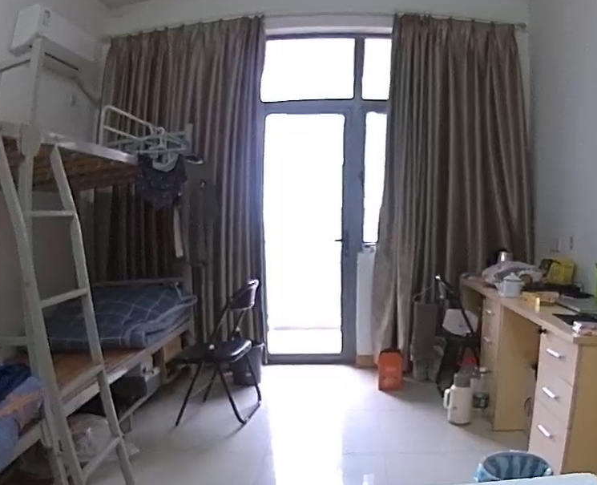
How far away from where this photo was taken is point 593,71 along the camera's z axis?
2384 millimetres

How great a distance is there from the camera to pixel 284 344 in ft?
12.386

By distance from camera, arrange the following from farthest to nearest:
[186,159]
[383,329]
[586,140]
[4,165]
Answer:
[383,329], [186,159], [586,140], [4,165]

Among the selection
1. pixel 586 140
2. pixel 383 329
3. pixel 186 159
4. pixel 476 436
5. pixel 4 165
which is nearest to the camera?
pixel 4 165

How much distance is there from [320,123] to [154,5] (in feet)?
5.924

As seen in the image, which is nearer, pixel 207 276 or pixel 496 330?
pixel 496 330

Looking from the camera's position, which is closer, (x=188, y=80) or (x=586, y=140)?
(x=586, y=140)

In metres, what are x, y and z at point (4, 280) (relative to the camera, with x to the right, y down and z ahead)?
(-1.837, 0.096, 2.687)

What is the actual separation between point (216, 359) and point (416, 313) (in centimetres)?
131.6

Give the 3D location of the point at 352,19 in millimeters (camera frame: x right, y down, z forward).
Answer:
(325, -1767, 3584)

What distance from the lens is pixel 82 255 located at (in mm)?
1785

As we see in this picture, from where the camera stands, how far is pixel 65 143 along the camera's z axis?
1.864 m

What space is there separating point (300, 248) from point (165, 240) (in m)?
1.027

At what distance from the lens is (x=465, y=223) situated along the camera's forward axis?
135.70 inches

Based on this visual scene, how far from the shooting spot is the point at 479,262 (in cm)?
340.9

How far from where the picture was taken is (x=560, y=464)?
1452 mm

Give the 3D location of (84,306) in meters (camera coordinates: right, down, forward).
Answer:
(-0.830, 0.194, 1.777)

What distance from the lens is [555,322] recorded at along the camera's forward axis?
1.699m

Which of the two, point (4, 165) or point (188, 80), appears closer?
point (4, 165)

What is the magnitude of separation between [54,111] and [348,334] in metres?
2.820

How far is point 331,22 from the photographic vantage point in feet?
11.839

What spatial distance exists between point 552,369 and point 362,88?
8.848ft

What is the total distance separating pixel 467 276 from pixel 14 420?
2977 mm
